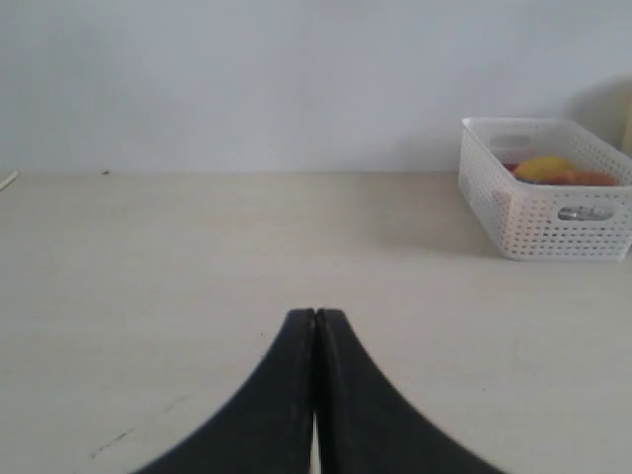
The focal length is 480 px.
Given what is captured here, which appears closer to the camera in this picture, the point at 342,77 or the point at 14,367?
the point at 14,367

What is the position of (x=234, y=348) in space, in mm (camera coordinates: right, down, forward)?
(-61, 103, 377)

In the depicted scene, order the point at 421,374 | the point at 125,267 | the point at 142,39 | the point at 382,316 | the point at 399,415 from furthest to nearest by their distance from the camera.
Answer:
1. the point at 142,39
2. the point at 125,267
3. the point at 382,316
4. the point at 421,374
5. the point at 399,415

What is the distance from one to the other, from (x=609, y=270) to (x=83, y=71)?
0.631 meters

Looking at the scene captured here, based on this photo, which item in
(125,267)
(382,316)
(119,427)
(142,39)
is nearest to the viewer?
(119,427)

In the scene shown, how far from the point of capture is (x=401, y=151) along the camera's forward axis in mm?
670

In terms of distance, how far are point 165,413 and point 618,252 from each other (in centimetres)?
44.2

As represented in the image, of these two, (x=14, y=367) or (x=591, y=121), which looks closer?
(x=14, y=367)

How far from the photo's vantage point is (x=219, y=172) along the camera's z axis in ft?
2.220

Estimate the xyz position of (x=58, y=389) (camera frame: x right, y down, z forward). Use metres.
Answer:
(-0.177, 0.121, 0.340)

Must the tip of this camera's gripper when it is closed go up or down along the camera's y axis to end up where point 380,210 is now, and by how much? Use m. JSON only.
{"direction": "up", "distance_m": 0.037}

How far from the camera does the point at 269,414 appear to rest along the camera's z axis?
73 millimetres

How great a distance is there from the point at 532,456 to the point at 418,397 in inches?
2.96

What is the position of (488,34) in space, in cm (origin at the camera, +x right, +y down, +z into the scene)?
(21.2, -22.1, 59.7)

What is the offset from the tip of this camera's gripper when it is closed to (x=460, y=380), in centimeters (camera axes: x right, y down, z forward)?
(10.3, 8.6, 23.0)

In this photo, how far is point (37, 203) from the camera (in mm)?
585

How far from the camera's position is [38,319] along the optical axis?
403 mm

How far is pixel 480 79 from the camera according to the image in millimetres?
624

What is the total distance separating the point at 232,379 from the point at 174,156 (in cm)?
39.3

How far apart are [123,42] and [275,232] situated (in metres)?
0.298

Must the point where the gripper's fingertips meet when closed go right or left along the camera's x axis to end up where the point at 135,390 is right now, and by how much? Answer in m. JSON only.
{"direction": "left", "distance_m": 0.125}

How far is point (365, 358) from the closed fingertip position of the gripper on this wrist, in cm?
2.9

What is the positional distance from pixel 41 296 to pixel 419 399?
1.082 ft

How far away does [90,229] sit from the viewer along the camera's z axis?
53.5 cm

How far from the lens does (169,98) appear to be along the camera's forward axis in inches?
24.56

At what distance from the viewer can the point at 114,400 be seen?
1.091 ft

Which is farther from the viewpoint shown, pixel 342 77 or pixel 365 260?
pixel 342 77
